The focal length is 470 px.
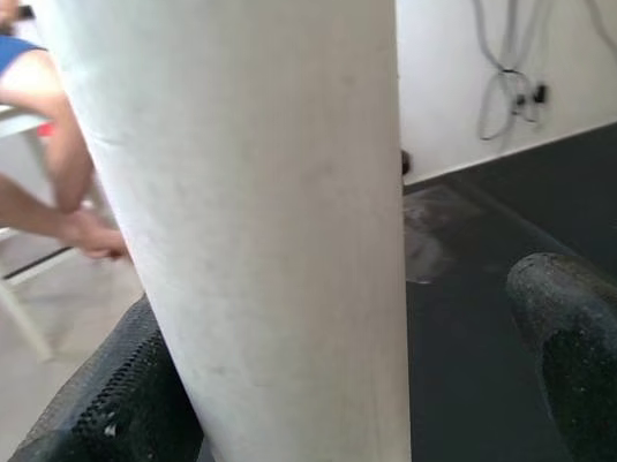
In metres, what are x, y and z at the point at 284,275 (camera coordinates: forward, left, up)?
(0.054, 0.003, -0.005)

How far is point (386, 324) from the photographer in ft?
0.206

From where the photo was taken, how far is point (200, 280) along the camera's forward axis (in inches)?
2.17

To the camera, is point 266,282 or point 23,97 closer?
point 266,282

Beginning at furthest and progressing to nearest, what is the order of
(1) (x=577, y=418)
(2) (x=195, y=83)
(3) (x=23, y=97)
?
1. (3) (x=23, y=97)
2. (1) (x=577, y=418)
3. (2) (x=195, y=83)

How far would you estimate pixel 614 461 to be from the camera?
0.062 metres

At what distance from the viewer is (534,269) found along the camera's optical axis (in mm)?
87

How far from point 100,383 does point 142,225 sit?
2.4 centimetres

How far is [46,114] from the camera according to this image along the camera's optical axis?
38.88 inches

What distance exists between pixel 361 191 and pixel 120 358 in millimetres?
41

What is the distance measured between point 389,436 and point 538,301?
0.035 meters

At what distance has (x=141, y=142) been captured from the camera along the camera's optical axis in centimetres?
5.1

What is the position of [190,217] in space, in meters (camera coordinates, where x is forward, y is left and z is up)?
(0.052, 0.013, 0.001)

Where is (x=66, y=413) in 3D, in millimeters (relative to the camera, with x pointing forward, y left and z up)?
(60, 31, -23)

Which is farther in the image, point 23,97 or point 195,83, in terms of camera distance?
point 23,97

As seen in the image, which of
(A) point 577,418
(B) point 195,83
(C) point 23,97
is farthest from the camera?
(C) point 23,97

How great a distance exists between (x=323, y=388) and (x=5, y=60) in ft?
3.781

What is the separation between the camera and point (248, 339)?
0.057m

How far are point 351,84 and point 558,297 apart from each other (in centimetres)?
5.2

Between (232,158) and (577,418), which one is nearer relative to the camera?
(232,158)

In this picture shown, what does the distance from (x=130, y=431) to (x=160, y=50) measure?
0.154 feet

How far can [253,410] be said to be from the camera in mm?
63

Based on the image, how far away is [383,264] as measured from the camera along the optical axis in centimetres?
6.0
